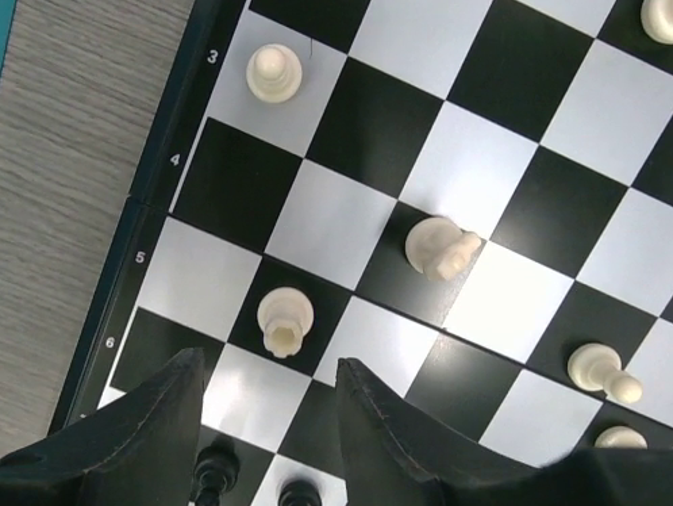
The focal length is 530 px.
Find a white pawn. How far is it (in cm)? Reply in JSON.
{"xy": [595, 363], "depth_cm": 16.7}
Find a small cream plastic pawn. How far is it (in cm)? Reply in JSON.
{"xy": [285, 305], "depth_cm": 16.8}
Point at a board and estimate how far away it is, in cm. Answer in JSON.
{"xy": [516, 110], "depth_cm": 15.5}
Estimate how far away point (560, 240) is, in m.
0.164
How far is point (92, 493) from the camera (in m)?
0.061
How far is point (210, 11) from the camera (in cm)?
15.1
